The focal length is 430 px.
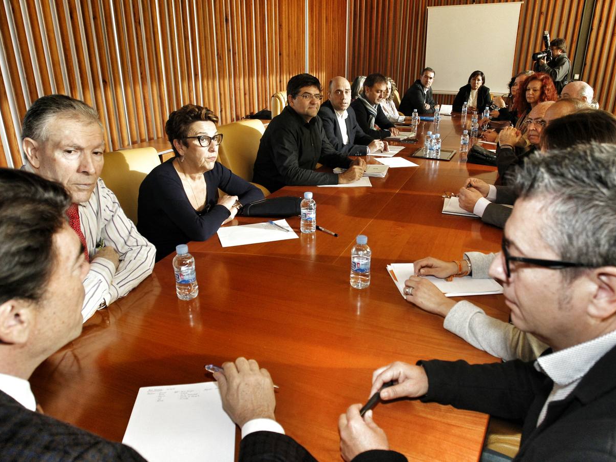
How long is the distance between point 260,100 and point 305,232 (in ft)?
15.6

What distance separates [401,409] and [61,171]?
143 cm

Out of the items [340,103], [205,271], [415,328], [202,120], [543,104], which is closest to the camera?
[415,328]

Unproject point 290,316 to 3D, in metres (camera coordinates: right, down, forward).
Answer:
(-0.05, 0.26, 1.31)

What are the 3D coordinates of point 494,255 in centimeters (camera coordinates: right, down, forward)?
(69, 9, 157)

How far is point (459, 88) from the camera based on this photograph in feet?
28.0

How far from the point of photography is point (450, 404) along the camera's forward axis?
1007 mm

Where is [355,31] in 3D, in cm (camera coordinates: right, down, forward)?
(99, -415, 891)

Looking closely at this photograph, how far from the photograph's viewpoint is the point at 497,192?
2479 millimetres

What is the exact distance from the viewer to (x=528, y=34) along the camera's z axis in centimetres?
779

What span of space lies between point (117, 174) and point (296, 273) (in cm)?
127

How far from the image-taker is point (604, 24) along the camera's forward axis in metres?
7.26

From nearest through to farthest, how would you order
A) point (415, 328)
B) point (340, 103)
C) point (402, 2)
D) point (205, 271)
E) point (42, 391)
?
point (42, 391) < point (415, 328) < point (205, 271) < point (340, 103) < point (402, 2)

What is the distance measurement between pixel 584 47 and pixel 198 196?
26.7 ft

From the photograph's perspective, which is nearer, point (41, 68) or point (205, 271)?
point (205, 271)

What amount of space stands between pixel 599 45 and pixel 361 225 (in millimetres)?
7856

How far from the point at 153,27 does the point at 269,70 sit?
2.35m

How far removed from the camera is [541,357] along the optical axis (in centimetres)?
81

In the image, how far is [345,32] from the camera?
8.83 metres

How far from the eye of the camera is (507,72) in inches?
317

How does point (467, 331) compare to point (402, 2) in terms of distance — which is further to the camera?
point (402, 2)

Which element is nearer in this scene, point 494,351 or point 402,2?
point 494,351

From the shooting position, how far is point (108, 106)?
3.91 meters
